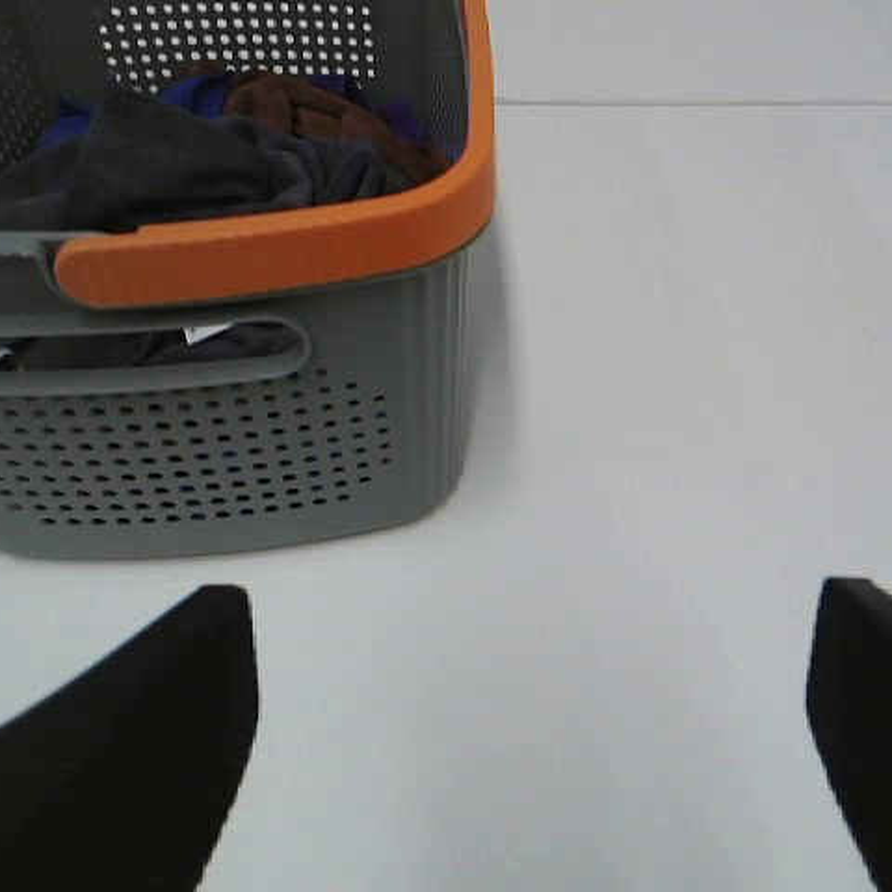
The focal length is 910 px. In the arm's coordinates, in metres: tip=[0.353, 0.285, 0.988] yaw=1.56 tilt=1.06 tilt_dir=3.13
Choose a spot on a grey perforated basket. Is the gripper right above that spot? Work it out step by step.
Grey perforated basket: at (292, 448)
Where the gripper would land: below the picture
Offset right in the picture ≈ -0.092 m
Offset up in the picture ≈ 0.175 m
Picture right, in the arm's axes = (cos(yaw), sin(yaw)) = (cos(1.56), sin(1.56)) = (0.011, 1.000)
Picture up, in the arm's axes = (-sin(yaw), cos(yaw)) = (-1.000, 0.011)
Move = offset right * picture right + offset up * picture up = -0.092 * (0.011, 1.000) + 0.175 * (-1.000, 0.011) = (-0.176, -0.090) m
Goal = tip + move = (0.353, 0.285) + (-0.176, -0.090) = (0.177, 0.195) m
Length of the move = sqrt((-0.176)^2 + (-0.090)^2) = 0.198 m
Lined up (within 0.02 m)? 0.198 >= 0.02, so no
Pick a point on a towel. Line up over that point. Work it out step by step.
Towel: at (153, 164)
Where the gripper would land: below the picture
Offset right in the picture ≈ -0.164 m
Offset up in the picture ≈ 0.293 m
Picture right, in the arm's axes = (cos(yaw), sin(yaw)) = (cos(1.56), sin(1.56)) = (0.011, 1.000)
Picture up, in the arm's axes = (-sin(yaw), cos(yaw)) = (-1.000, 0.011)
Move = offset right * picture right + offset up * picture up = -0.164 * (0.011, 1.000) + 0.293 * (-1.000, 0.011) = (-0.295, -0.161) m
Goal = tip + move = (0.353, 0.285) + (-0.295, -0.161) = (0.058, 0.124) m
Length of the move = sqrt((-0.295)^2 + (-0.161)^2) = 0.336 m
Lined up before the move (within 0.02 m)? 0.336 >= 0.02, so no
